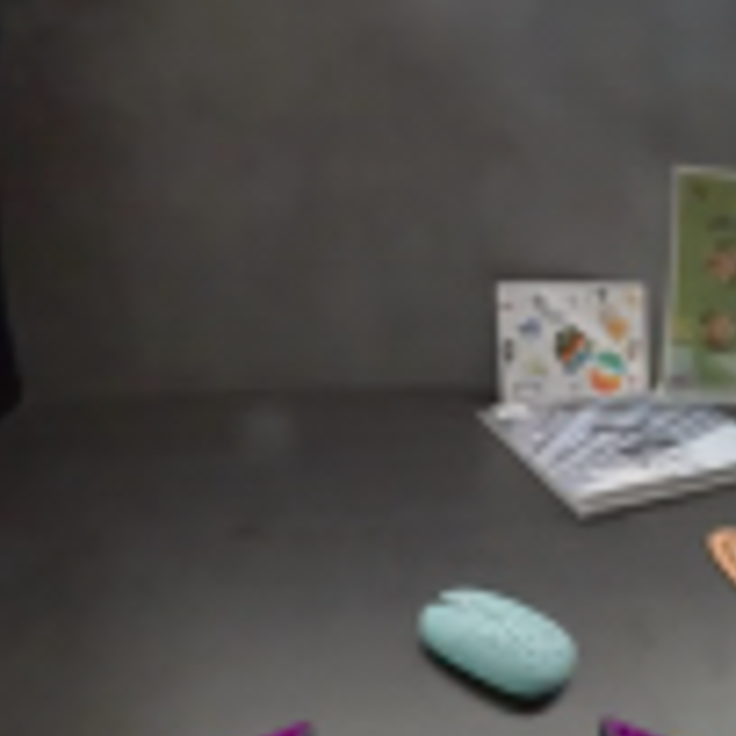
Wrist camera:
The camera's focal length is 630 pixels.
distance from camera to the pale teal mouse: 13.8 inches
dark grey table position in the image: x=147, y=552
